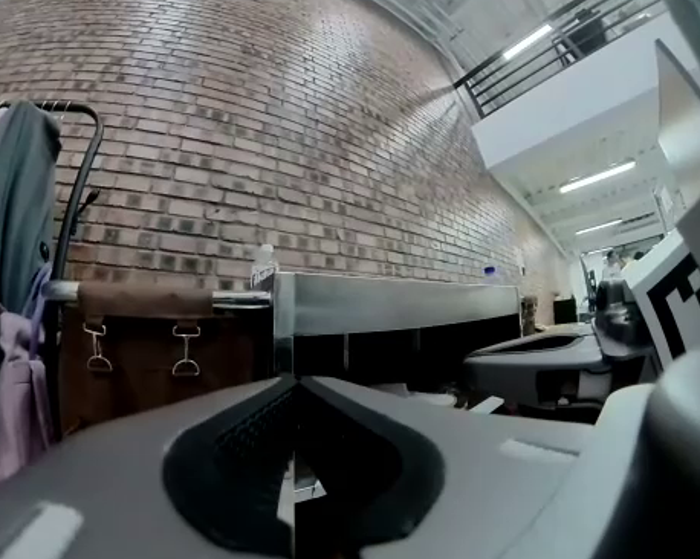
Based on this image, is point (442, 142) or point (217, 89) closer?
point (217, 89)

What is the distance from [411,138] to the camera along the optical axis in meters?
1.47

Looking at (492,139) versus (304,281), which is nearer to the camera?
(304,281)

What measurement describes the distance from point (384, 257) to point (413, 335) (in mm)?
367

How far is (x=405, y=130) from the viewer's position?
1451 millimetres

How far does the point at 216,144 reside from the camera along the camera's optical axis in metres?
0.66

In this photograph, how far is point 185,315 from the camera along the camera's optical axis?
0.21 meters

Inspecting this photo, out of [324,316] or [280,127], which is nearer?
[324,316]

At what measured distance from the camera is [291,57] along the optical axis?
3.118ft

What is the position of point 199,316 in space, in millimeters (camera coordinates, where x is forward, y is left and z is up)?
(215, 162, -43)

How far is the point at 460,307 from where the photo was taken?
0.46 metres

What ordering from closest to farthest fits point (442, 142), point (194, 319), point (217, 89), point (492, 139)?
1. point (194, 319)
2. point (217, 89)
3. point (442, 142)
4. point (492, 139)

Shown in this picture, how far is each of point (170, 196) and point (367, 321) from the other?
27.37 inches

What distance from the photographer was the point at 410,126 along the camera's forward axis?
1.51 m

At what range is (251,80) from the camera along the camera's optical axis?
77.6 cm

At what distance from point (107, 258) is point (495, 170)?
10.879 ft

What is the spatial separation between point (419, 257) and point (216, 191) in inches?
40.25

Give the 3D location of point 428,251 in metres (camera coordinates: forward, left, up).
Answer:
(1.312, -0.448, 0.156)

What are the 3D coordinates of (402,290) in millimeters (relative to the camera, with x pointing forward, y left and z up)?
(373, -84, -18)

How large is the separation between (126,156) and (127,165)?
38mm

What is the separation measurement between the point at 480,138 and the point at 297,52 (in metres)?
2.38

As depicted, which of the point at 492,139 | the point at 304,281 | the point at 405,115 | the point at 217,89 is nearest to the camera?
the point at 304,281

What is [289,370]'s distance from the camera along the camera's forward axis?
10.18 inches
